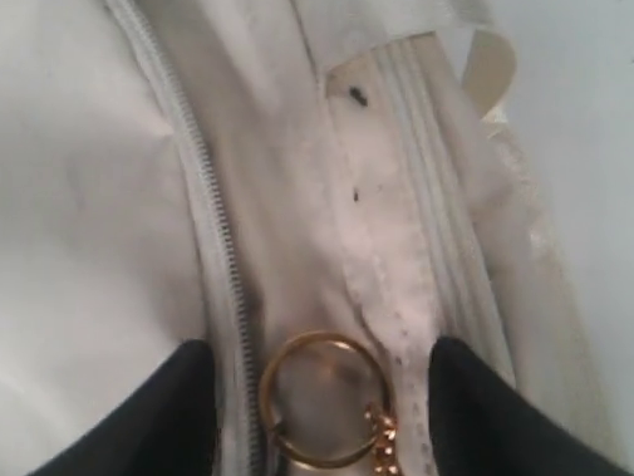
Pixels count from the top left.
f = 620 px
Operator: Note to self: check how much farther the spot at pixel (286, 216) is from the camera than the spot at pixel (529, 443). Round it.
Robot: 5 centimetres
Operator: How far does the spot at pixel (158, 322) lie from the point of view of this shot? Round it.
Robot: 12 centimetres
Operator: Nearer to camera: the spot at pixel (448, 190), or the spot at pixel (589, 140)?
Robot: the spot at pixel (448, 190)
Operator: What's the depth to the spot at pixel (150, 362)? Round it.
Robot: 12 centimetres
Operator: How far away does the spot at pixel (393, 173) sit from the point where this was shot? Round it.
Robot: 13 centimetres
Operator: Tell me the distance between the spot at pixel (589, 140) and the spot at pixel (529, 443). Round it.
Robot: 19 centimetres
